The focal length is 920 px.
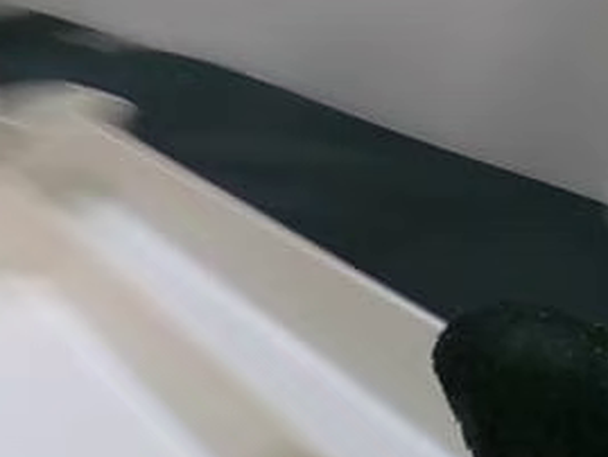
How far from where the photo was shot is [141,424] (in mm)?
225

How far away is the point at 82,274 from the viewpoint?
0.953 ft

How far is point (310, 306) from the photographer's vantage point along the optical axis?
268 millimetres

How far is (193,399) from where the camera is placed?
0.764 ft

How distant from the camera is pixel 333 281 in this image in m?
0.27

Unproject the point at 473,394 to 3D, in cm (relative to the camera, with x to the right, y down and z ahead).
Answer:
(1.7, 1.8, 9.8)

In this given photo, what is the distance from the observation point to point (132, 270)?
0.29m

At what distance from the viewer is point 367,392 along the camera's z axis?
0.24 metres

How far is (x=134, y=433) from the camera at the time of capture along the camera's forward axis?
22.2cm

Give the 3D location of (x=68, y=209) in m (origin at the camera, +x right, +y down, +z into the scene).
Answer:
(-0.089, -0.007, 0.335)

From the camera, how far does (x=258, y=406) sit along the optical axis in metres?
0.22
